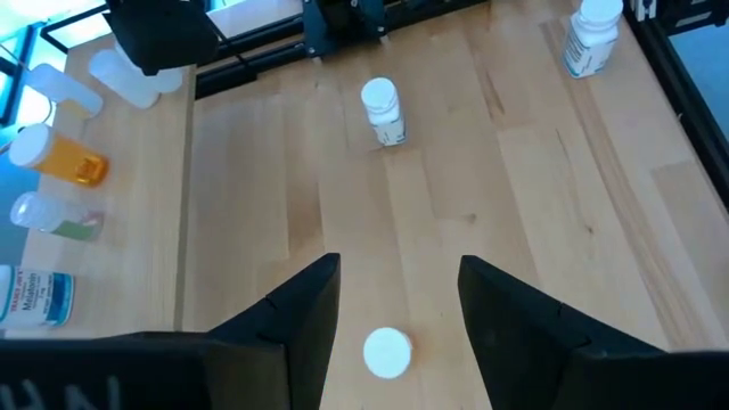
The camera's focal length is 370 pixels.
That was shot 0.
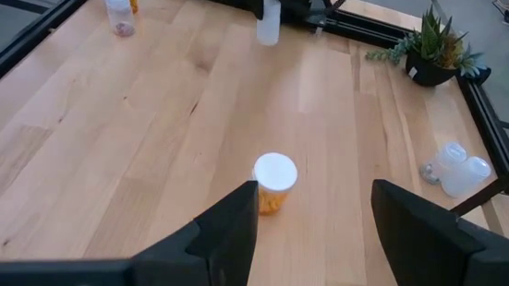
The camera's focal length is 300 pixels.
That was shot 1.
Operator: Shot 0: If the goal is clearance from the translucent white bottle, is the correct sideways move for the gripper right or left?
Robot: right
